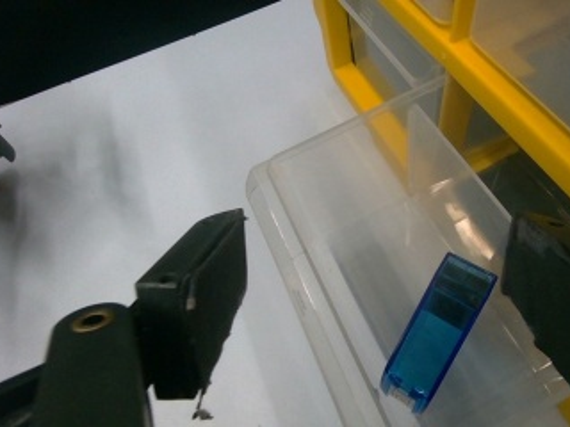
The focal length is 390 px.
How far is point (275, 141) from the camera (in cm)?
29.5
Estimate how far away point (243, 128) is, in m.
0.31
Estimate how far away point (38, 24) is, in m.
0.38
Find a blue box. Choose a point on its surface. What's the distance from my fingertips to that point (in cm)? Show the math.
Where the fingertips would meet: at (366, 243), depth ~ 11.2 cm
Blue box: at (439, 330), depth ~ 14.0 cm
Ahead = object depth - fingertip depth = 14.0 - 11.2 = 2.8 cm
Right of the fingertips ~ 2.9 cm
Down from the fingertips ~ 3.4 cm
Straight-line distance = sqrt(ahead**2 + right**2 + down**2) = sqrt(2.8**2 + 2.9**2 + 3.4**2) = 5.3 cm
